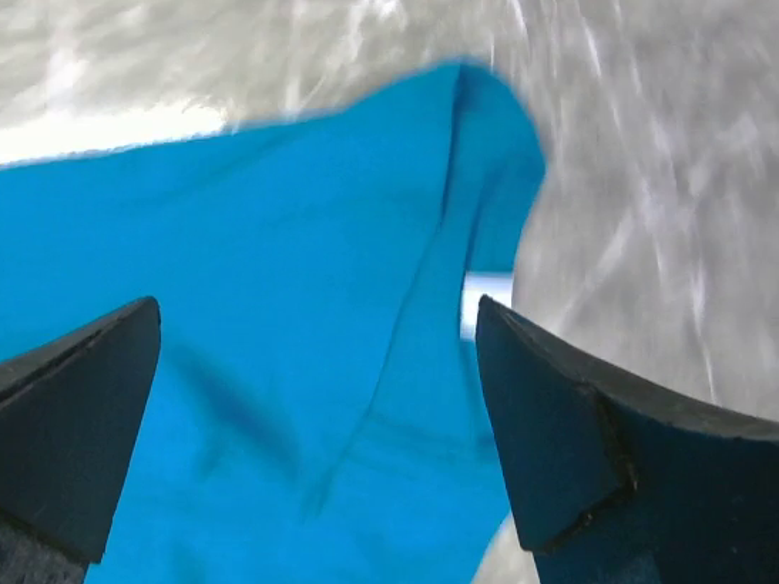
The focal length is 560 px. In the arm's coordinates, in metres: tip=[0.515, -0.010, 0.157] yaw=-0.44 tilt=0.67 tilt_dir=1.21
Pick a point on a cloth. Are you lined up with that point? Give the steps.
Cloth: pixel (315, 445)
Where the gripper would land, going straight down: (344, 222)
Gap right in the picture ≈ -0.015 m
Gap up in the picture ≈ -0.124 m
Picture right, in the arm's axes = (cos(yaw), sin(yaw)) = (cos(-0.44), sin(-0.44)) = (0.905, -0.426)
Picture up, in the arm's axes = (-sin(yaw), cos(yaw)) = (0.426, 0.905)
Move = gap right × picture right + gap up × picture up = -0.015 × (0.905, -0.426) + (-0.124) × (0.426, 0.905) = (-0.066, -0.106) m
New position = tip + move = (0.515, -0.010) + (-0.066, -0.106) = (0.449, -0.116) m
Distance to move = √((-0.066)² + (-0.106)²) = 0.125 m
Lined up (within 0.02 m)? 0.125 ≥ 0.02, so no
